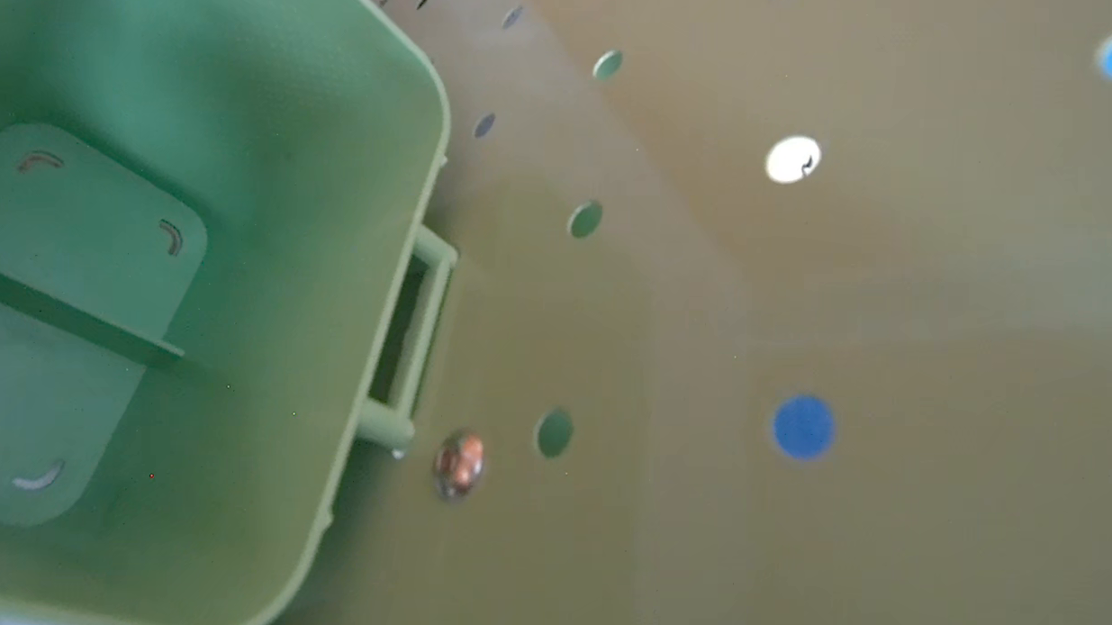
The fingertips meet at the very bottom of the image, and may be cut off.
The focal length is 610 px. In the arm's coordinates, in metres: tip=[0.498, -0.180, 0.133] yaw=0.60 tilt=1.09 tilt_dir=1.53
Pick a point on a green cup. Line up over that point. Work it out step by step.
Green cup: at (56, 203)
Where the gripper would land: (212, 564)
Gap right in the image ≈ -0.050 m
Gap up in the image ≈ 0.079 m
Image right, in the arm's axes = (cos(yaw), sin(yaw)) = (cos(0.60), sin(0.60)) = (0.825, 0.565)
Image up, in the arm's axes = (-sin(yaw), cos(yaw)) = (-0.565, 0.825)
Move = gap right * image right + gap up * image up = -0.050 * (0.825, 0.565) + 0.079 * (-0.565, 0.825) = (-0.086, 0.037) m
Goal = tip + move = (0.498, -0.180) + (-0.086, 0.037) = (0.412, -0.143) m
Length of the move = sqrt((-0.086)^2 + 0.037^2) = 0.094 m
Lined up to begin with (within 0.02 m)? 0.094 >= 0.02, so no
